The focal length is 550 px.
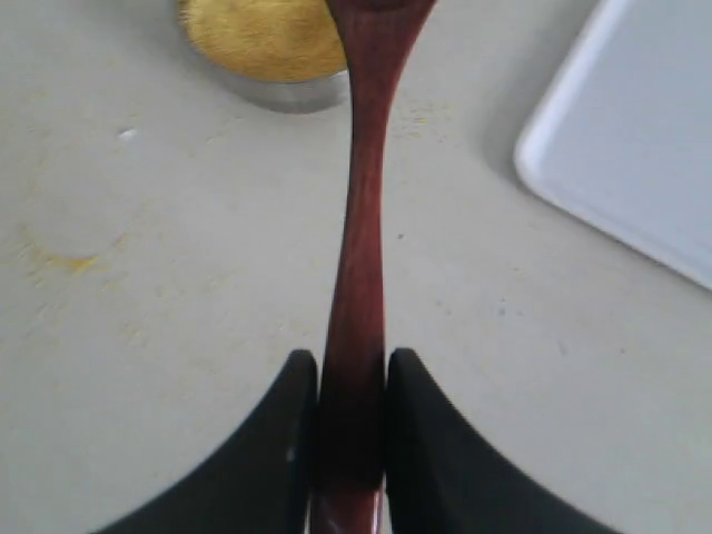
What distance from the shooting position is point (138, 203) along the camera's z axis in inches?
14.12

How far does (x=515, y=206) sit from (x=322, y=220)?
0.126 metres

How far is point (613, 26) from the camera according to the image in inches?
15.80

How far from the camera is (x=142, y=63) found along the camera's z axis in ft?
1.303

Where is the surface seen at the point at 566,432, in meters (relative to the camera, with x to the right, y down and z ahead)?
(0.119, 0.105, 0.309)

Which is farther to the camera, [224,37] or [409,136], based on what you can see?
[409,136]

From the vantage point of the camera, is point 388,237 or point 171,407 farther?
point 388,237

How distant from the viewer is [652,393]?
315mm

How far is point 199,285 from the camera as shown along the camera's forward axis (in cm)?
34.0

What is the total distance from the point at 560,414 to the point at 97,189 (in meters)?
0.317

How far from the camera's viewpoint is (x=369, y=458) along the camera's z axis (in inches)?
3.97

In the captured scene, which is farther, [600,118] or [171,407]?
[600,118]

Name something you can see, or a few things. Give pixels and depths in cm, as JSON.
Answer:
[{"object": "millet", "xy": [261, 35], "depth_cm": 35.2}]

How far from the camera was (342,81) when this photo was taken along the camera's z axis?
1.047 ft

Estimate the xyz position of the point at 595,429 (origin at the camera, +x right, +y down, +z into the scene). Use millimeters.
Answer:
(135, 104, 309)

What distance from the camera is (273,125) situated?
0.378 meters

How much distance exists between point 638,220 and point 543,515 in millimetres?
329

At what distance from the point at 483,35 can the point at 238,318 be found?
268mm
